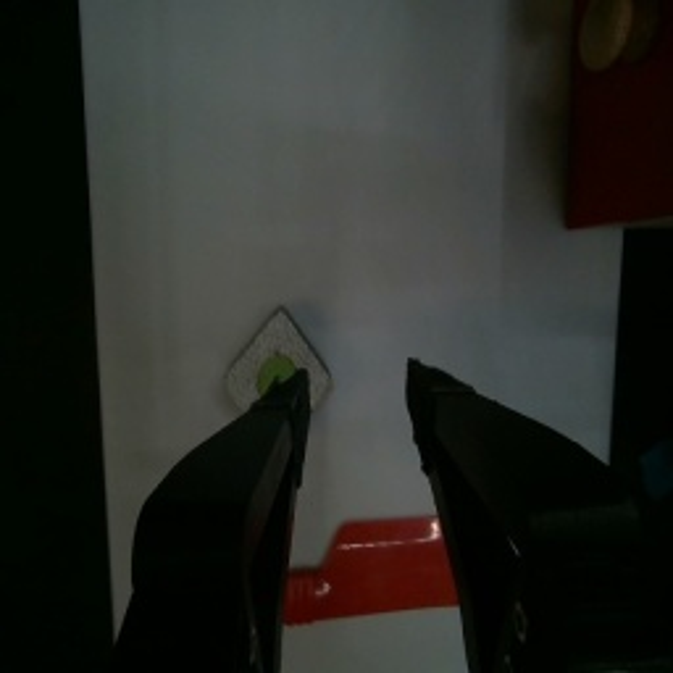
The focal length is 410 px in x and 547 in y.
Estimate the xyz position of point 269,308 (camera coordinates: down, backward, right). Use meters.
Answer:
(-0.010, -0.185, -0.031)

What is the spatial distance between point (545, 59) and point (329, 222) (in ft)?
0.375

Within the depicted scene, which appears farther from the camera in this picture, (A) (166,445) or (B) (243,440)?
(A) (166,445)

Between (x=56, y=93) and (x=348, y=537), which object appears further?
(x=348, y=537)

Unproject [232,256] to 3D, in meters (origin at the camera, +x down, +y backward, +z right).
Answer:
(-0.027, -0.179, -0.047)

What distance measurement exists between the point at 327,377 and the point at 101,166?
11.6cm

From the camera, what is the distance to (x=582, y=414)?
21.4cm

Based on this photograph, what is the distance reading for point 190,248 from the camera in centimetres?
17.7

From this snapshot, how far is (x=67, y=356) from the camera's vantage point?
0.175m

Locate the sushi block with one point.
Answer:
[274,371]

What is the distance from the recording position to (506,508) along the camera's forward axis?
0.079 m

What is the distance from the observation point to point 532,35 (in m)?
0.185

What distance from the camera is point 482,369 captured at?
0.203 m

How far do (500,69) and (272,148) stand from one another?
10.7cm

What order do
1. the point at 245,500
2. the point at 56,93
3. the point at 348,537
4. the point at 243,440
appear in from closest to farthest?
the point at 245,500, the point at 243,440, the point at 56,93, the point at 348,537

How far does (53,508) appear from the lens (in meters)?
0.183

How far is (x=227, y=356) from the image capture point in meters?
0.185

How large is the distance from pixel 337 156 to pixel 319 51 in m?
0.033
